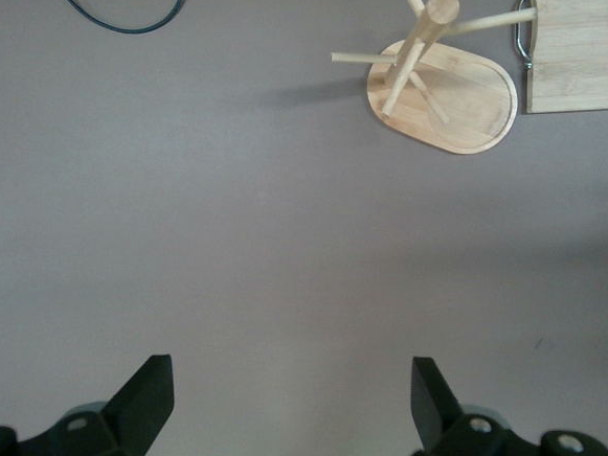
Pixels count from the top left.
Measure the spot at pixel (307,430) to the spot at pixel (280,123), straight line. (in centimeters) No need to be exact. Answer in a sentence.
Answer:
The actual distance between the spot at pixel (307,430) and the spot at pixel (280,123) is close to 51 cm.
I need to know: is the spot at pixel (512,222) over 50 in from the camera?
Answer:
no
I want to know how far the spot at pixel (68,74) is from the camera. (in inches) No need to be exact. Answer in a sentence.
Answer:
The distance from the camera to the spot at pixel (68,74) is 25 in.
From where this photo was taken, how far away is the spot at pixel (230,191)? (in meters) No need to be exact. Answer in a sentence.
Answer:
From where the picture was taken, the spot at pixel (230,191) is about 0.63 m away.
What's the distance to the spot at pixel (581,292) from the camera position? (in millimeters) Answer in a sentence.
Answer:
The camera is separated from the spot at pixel (581,292) by 613 mm.
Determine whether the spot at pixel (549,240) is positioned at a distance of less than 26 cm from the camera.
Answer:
no
